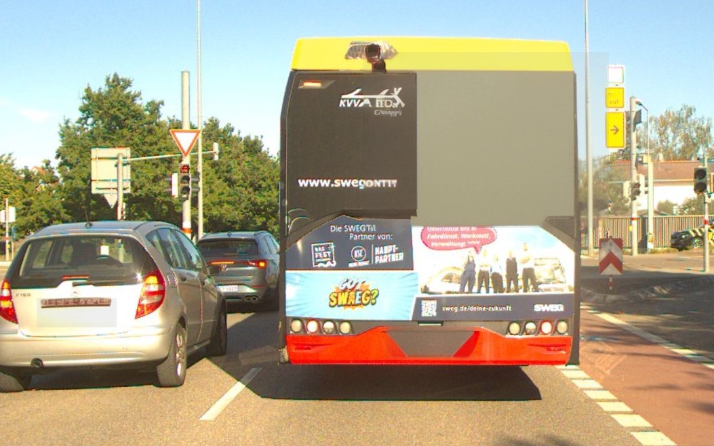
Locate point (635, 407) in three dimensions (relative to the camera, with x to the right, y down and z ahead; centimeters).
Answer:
(239, 151, 927)

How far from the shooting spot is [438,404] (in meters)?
9.39

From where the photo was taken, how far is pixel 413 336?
29.9 ft

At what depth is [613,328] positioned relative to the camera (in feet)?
53.8

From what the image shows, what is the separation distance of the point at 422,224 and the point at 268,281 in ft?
35.4

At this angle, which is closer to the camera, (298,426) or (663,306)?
(298,426)

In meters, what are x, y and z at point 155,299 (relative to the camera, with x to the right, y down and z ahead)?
(-1.92, 0.70, 10.64)

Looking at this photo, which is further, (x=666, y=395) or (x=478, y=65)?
(x=666, y=395)

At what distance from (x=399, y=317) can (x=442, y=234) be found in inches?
30.5

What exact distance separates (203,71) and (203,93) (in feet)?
2.03

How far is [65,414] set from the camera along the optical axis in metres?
9.48

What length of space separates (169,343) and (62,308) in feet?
3.45

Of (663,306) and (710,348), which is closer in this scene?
(710,348)

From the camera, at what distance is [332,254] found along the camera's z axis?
908cm

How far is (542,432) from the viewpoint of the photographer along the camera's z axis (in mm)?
8175

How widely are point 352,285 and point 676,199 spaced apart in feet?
192

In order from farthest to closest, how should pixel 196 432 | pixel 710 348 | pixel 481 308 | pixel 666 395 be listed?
1. pixel 710 348
2. pixel 666 395
3. pixel 481 308
4. pixel 196 432

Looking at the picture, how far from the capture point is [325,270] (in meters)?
9.12

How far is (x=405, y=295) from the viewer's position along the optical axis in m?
9.05

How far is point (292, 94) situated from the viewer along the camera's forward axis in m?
9.03

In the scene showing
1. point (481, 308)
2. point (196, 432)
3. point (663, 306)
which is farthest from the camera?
point (663, 306)

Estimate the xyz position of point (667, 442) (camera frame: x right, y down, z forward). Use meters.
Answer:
(2.24, 1.51, 7.76)

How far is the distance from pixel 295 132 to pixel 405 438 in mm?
2610
